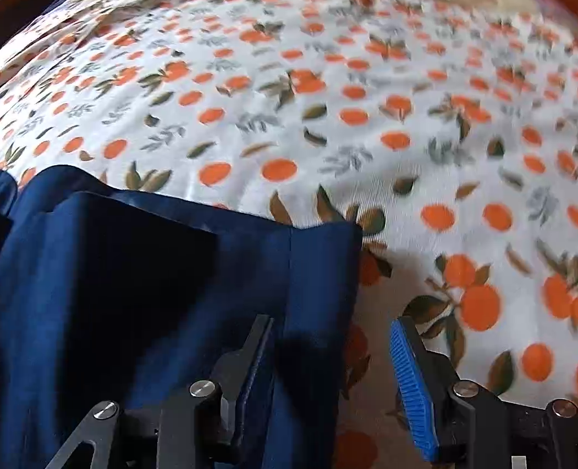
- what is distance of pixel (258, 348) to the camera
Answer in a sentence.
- Measured from the camera, pixel (258, 348) is 9.5 centimeters away.
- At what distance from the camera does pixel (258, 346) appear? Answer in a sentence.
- Looking through the camera, pixel (258, 346) is about 9.6 centimeters away.
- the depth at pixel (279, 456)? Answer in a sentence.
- From the viewpoint of this photo, pixel (279, 456) is 10.2 centimeters away.
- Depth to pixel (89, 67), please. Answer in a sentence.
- From the lens, pixel (89, 67) is about 32.1 centimeters away.
